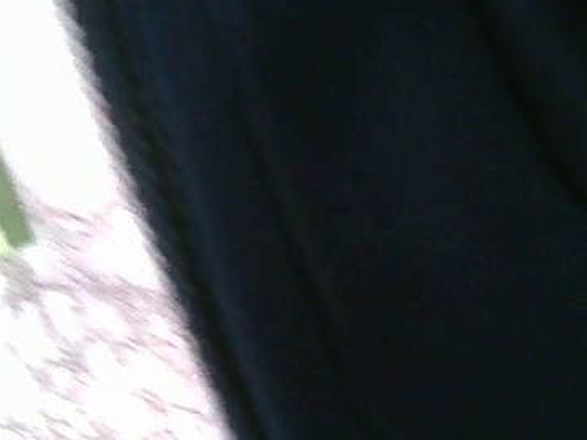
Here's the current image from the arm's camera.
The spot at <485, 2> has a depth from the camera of 0.143 meters.
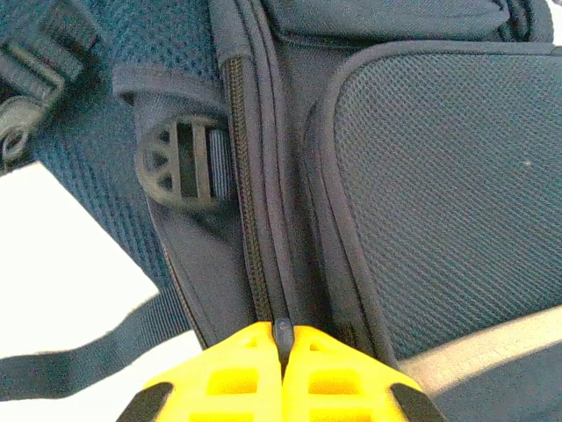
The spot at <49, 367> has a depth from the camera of 0.147 meters.
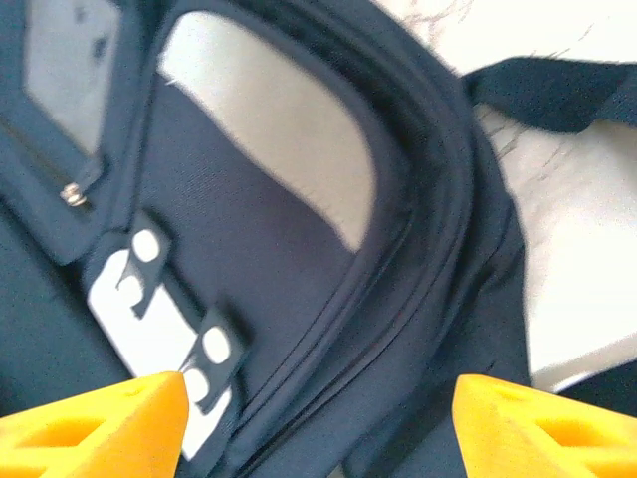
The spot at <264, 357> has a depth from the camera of 0.152 meters.
